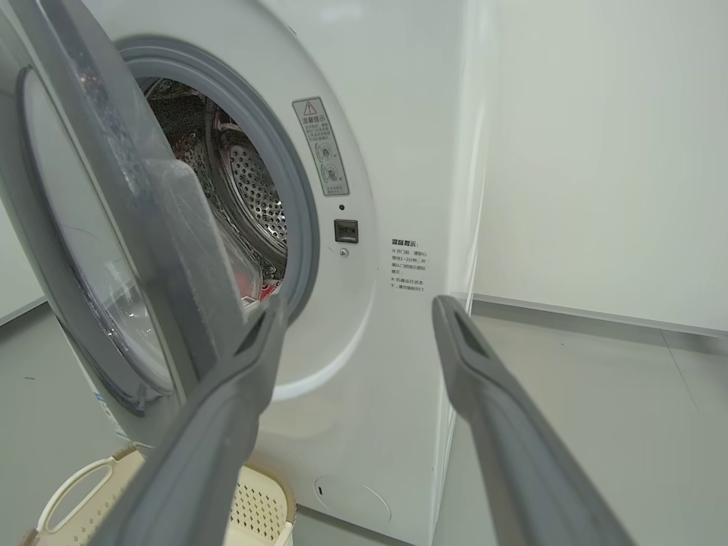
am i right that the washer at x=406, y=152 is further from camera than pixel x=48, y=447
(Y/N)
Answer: N
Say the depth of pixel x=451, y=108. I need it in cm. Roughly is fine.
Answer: 23
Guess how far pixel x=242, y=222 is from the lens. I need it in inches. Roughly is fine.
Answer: 17
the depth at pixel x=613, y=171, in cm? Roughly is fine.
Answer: 70
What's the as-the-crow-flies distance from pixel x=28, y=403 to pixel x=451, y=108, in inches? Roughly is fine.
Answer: 37
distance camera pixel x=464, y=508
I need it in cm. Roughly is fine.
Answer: 52
